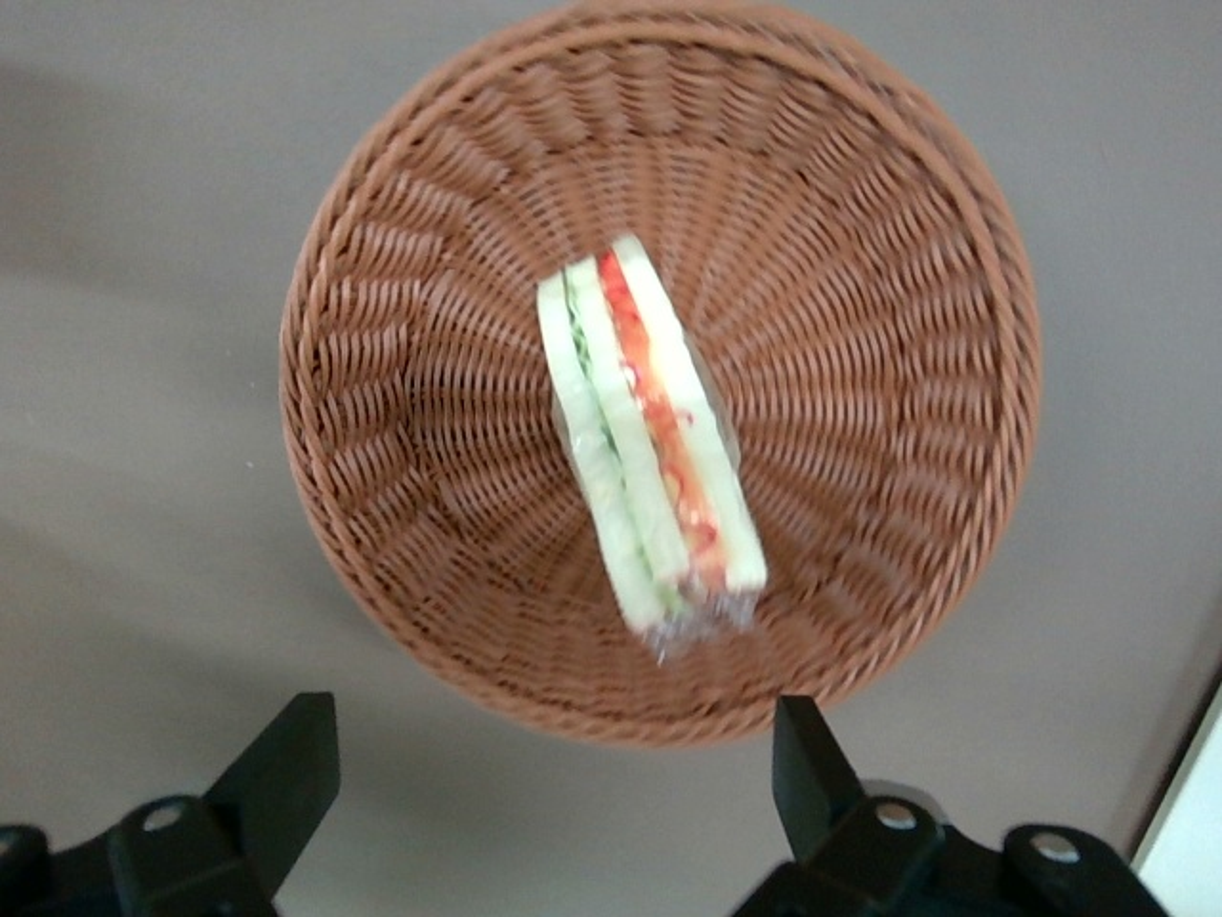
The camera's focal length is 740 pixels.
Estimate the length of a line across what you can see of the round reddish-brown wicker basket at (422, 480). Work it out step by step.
Actual span ≈ 28.7 cm
Edges: (281, 373), (1039, 373)
Span in pixels = 1039 - 281 = 758 px
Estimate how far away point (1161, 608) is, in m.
0.363
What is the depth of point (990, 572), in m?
0.360
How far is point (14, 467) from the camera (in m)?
0.353
